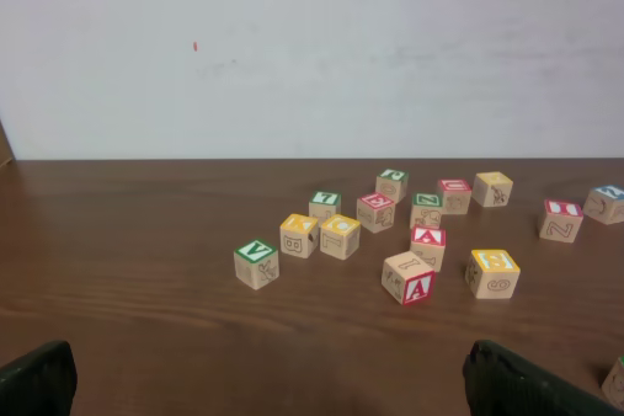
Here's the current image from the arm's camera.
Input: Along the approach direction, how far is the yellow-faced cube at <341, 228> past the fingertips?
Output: 274mm
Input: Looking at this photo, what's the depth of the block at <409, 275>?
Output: 323mm
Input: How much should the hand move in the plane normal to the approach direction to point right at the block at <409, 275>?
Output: Right by 116mm, down by 108mm
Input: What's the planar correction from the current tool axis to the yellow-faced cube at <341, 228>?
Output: Right by 73mm, down by 103mm
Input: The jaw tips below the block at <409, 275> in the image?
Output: Yes
